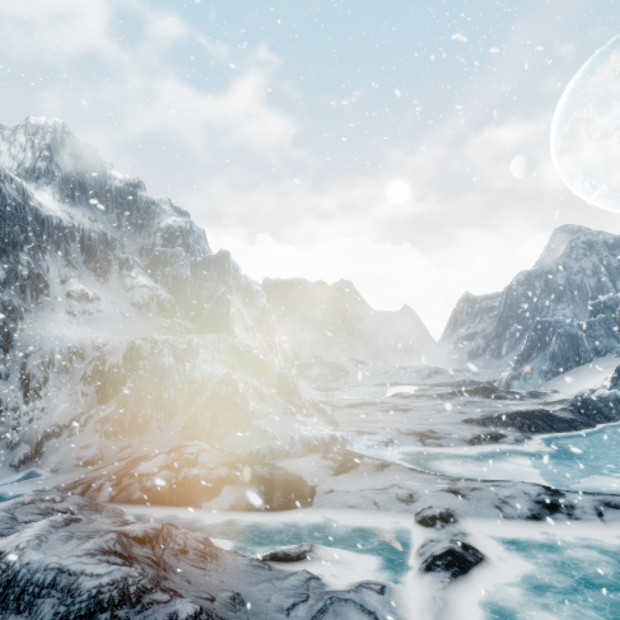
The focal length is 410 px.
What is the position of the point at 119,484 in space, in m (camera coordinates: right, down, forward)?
(-5.49, 5.01, 11.50)

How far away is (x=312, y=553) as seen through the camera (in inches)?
311

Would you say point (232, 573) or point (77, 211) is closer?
point (232, 573)

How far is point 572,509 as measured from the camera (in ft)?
31.6

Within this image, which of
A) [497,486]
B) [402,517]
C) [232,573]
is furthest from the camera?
[497,486]

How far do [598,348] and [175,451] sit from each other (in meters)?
43.0

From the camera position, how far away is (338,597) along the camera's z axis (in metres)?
6.25

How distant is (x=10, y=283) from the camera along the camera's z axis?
2448 cm

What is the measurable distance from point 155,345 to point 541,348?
129 ft

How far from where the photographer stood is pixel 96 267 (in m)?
31.9

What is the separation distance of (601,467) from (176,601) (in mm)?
15897

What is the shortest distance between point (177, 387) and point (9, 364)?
794cm

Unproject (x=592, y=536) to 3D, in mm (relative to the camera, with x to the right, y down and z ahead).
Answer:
(5959, 4807, 8757)

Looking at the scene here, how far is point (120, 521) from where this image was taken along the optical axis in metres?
7.17

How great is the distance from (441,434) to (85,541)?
16.3 metres

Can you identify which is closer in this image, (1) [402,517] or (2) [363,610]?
(2) [363,610]

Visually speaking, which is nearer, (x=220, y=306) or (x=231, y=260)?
(x=220, y=306)

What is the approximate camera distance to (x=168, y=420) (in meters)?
17.0

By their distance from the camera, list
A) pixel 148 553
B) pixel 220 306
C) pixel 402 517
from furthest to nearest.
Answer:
1. pixel 220 306
2. pixel 402 517
3. pixel 148 553

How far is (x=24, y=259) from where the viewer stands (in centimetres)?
2624

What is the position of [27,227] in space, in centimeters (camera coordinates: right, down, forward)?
(-1989, -576, 2811)

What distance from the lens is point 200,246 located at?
40688mm

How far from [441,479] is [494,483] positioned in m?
1.42
